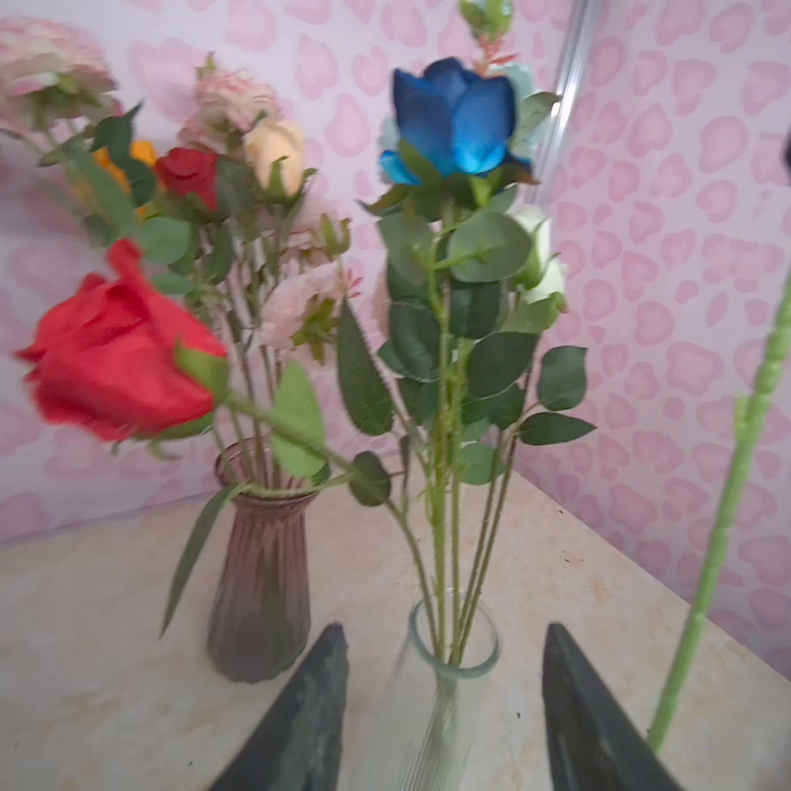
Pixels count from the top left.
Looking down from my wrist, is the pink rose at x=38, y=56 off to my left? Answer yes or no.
Yes.

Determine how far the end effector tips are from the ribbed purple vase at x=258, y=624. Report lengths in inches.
15.9in.

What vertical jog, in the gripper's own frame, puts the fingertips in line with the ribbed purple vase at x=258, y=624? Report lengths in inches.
Down 11.3in.

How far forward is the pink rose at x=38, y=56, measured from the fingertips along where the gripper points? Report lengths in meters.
0.276m.

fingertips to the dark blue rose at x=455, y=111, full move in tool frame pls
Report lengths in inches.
Right 0.3in; up 4.1in; forward 5.9in.

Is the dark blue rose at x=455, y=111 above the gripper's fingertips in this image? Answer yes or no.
Yes.

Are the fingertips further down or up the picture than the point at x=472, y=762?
Up.

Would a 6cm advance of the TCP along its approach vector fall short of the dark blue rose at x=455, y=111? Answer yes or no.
Yes.

